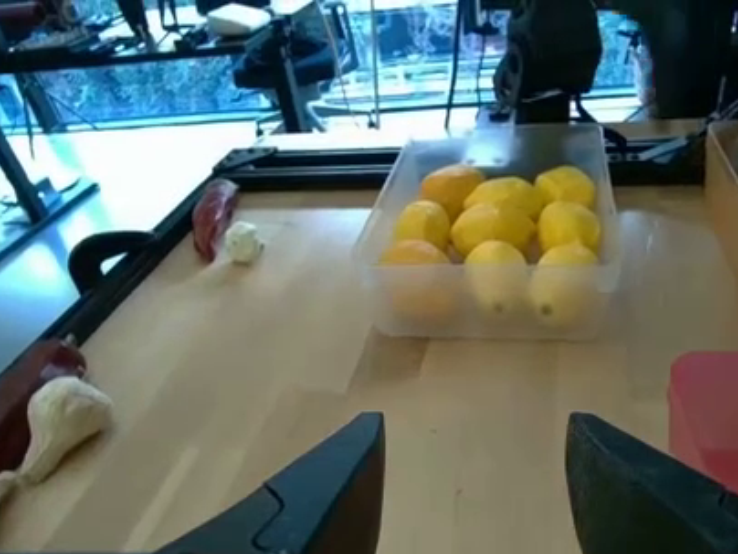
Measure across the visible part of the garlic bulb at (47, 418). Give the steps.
Real size ≈ 4.0 cm
Edge pixels: (32, 399), (72, 449)
Apparent size = √((72 − 32)² + (449 − 399)²) = 64 px
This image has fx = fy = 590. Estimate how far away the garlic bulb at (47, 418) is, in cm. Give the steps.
Depth = focal length × real size ÷ apparent size = 590 × 4.0 ÷ 64 = 36.9 cm
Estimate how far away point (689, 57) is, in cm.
80.7
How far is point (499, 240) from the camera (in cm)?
47.4
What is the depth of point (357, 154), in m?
0.69
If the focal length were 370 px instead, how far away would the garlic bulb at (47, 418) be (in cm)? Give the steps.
Depth = focal length × real size ÷ apparent size = 370 × 4.0 ÷ 64 = 23.1 cm
